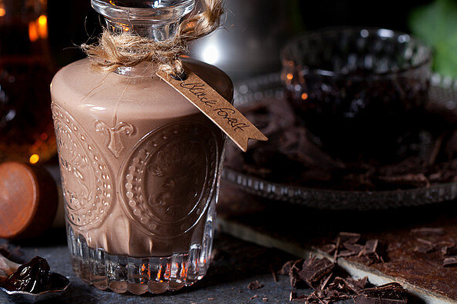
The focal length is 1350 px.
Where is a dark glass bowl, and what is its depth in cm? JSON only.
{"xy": [357, 86], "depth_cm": 72.1}
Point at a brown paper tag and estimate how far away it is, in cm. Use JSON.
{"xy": [215, 107], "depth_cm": 60.2}
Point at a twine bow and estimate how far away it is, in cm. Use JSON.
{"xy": [160, 51], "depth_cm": 61.4}
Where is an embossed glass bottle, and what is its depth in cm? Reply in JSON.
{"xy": [137, 155], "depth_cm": 60.5}
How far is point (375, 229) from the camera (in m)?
0.676
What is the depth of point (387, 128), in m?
0.728
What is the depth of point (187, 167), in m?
0.615
